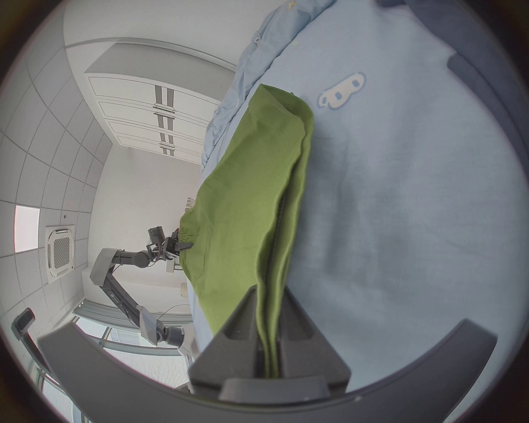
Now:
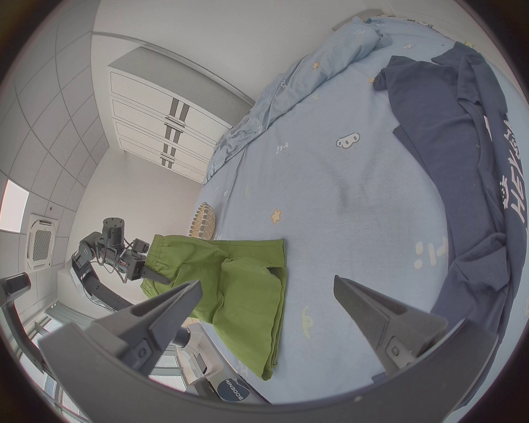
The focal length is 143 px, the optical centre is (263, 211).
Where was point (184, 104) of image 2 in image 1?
[168, 89]
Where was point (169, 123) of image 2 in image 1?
[158, 112]
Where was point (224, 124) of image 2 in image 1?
[213, 101]
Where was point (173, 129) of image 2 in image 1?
[164, 117]
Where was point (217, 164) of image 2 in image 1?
[208, 148]
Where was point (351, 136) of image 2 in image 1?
[346, 82]
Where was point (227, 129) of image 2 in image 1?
[216, 105]
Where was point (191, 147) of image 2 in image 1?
[186, 132]
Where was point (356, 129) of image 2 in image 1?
[356, 66]
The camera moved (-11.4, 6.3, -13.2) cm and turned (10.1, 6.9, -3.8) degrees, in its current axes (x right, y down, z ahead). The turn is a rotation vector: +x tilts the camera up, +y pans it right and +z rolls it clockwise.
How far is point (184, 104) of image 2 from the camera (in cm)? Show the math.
In image 1: (168, 89)
Lens distortion: too large to triangulate
Estimated depth ≈ 104.5 cm
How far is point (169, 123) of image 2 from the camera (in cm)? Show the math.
In image 1: (158, 112)
Lens distortion: too large to triangulate
Estimated depth ≈ 126.0 cm
